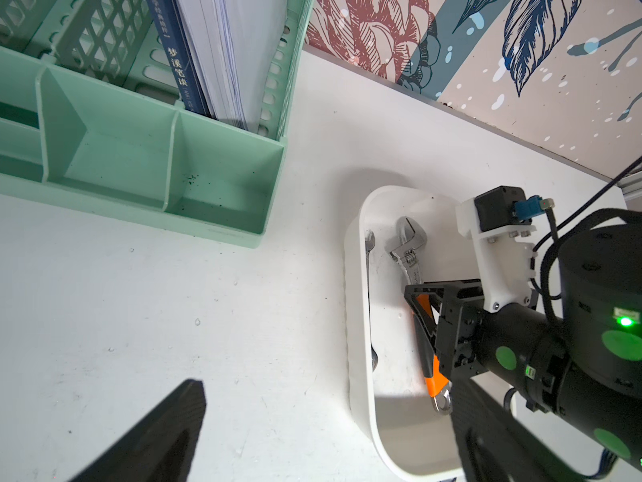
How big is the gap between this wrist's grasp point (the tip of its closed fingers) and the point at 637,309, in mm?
142

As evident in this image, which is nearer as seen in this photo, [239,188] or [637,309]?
[637,309]

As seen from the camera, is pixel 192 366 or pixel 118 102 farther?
pixel 192 366

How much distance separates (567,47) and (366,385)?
57.7 cm

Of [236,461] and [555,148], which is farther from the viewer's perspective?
[555,148]

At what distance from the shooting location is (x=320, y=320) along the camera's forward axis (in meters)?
0.292

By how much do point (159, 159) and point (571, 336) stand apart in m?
0.332

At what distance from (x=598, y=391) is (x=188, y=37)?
30.2 centimetres

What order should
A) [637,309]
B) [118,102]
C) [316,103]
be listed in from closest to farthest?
[637,309] < [118,102] < [316,103]

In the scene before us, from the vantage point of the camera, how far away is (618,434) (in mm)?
134

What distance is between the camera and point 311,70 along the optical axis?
38.7 centimetres

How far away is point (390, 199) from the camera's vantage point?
295 mm

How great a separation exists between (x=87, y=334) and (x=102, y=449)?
0.266ft

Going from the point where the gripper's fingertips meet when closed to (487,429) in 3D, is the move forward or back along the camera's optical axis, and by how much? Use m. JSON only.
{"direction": "back", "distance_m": 0.021}

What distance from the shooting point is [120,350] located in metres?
0.230

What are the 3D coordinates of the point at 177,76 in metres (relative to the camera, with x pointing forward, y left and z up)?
(0.183, 0.096, 0.104)

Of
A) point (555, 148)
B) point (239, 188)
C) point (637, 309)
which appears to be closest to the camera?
point (637, 309)

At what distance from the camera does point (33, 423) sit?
0.664 feet

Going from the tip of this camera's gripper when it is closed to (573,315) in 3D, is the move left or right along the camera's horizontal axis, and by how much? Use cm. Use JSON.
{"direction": "right", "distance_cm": 13.4}

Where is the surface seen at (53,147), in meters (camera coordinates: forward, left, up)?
(0.207, 0.200, 0.066)

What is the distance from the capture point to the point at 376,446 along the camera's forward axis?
0.205 meters

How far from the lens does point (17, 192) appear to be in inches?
8.86

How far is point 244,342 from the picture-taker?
0.262 metres

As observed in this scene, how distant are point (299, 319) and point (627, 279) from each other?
24.0 cm

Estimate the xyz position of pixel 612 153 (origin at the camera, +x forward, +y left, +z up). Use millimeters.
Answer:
(596, -672, 188)

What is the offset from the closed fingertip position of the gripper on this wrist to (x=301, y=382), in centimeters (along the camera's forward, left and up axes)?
(17.3, 2.2, -8.2)

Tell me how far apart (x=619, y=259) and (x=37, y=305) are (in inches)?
15.17
